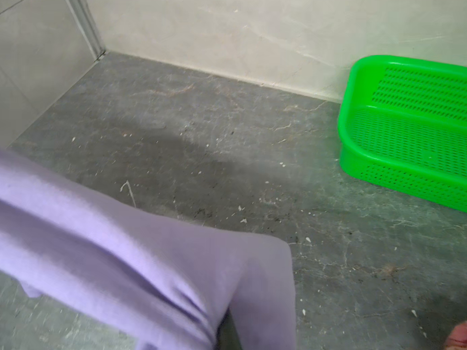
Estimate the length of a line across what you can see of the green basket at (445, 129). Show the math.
Real size ≈ 24.6 cm
Edges: (439, 203), (462, 66)
Size in pixels = √((462 − 439)² + (203 − 66)²) = 139 px
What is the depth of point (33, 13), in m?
0.594
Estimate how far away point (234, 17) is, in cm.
52.1
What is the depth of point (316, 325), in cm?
31.9
